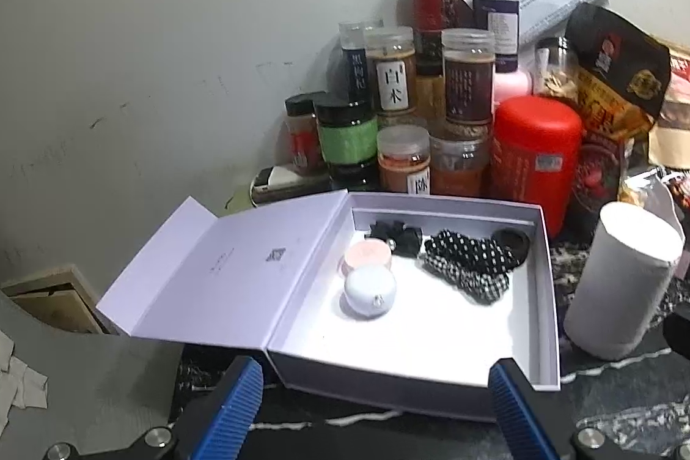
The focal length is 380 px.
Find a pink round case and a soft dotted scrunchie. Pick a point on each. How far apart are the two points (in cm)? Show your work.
Pink round case: at (368, 255), depth ≈ 40.3 cm
Soft dotted scrunchie: at (469, 258), depth ≈ 36.7 cm
Offset across the image ≈ 10.1 cm
Depth offset = 40.3 - 36.7 = 3.6 cm
Straight-line distance = sqrt(offset across the image^2 + depth offset^2) = sqrt(10.1^2 + 3.6^2) = 10.7 cm
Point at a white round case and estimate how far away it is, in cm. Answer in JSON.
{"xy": [369, 293], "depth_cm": 35.0}
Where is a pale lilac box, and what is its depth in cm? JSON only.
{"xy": [549, 295], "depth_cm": 30.4}
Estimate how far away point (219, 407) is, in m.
0.084
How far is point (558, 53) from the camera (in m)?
0.366
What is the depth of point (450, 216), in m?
0.417
